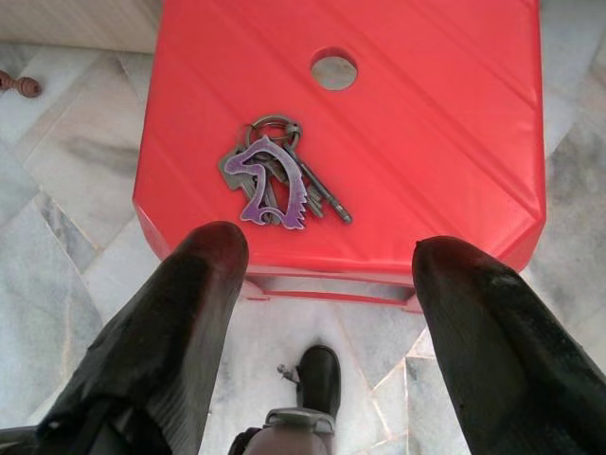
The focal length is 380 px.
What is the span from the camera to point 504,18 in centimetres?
24.1

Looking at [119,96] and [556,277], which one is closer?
[556,277]

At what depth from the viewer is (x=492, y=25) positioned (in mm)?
241

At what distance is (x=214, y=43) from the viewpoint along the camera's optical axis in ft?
0.87

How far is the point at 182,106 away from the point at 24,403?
0.72 metres

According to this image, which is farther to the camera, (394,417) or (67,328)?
(67,328)

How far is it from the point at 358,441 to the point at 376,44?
0.58m

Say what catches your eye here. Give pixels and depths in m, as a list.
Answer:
- keys (271, 175): 0.240 m

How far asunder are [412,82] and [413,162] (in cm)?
5.3

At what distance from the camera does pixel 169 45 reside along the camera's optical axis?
27.1 cm

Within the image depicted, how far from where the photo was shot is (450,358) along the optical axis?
3.12 inches

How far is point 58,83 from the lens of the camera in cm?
81.6

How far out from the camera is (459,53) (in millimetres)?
240

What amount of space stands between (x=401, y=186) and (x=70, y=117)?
79.8 cm

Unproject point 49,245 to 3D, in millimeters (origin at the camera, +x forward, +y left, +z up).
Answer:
(743, 477, -48)

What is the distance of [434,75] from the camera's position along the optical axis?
239 mm

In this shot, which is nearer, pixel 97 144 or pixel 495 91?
pixel 495 91

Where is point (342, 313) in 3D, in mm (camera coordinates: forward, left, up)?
(630, -79, -154)
